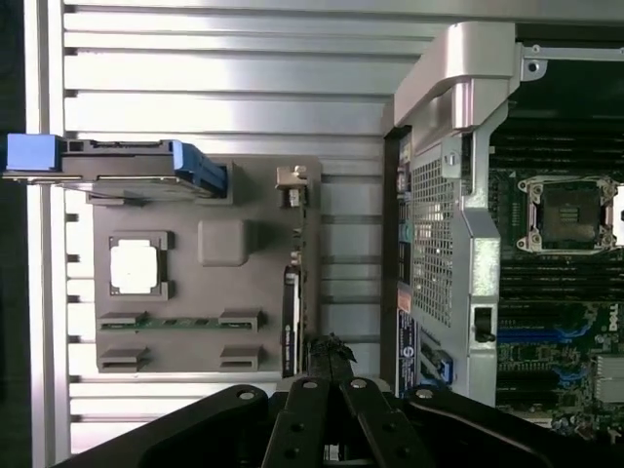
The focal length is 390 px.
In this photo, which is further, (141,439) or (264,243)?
(264,243)

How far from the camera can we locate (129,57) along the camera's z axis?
0.37 meters

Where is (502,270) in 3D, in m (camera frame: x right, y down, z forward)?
(0.183, 0.031, 0.365)

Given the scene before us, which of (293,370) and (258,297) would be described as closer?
(293,370)

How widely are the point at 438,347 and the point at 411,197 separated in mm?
125

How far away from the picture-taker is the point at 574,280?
1.203 feet

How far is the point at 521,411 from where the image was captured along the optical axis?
369mm

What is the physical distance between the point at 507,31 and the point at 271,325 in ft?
0.97

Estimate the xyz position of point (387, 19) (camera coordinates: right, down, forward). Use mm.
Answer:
(75, -215, 374)

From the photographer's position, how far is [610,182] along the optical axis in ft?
1.19

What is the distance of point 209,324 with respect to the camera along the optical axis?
35.6cm

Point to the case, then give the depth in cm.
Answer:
[459, 244], 23.0 cm

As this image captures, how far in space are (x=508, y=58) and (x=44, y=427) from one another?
49.9 cm

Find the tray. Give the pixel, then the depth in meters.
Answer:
[186, 289], 0.370 meters

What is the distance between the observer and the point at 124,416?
1.243 ft

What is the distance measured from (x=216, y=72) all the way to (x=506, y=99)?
10.51 inches

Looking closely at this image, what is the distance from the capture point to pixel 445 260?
254 millimetres

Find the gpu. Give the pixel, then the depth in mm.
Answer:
(291, 312), 301 mm

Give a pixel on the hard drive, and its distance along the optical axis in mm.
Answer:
[108,166], 219 mm

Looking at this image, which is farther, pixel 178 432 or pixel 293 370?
pixel 293 370

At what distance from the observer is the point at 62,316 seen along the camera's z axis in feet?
1.23
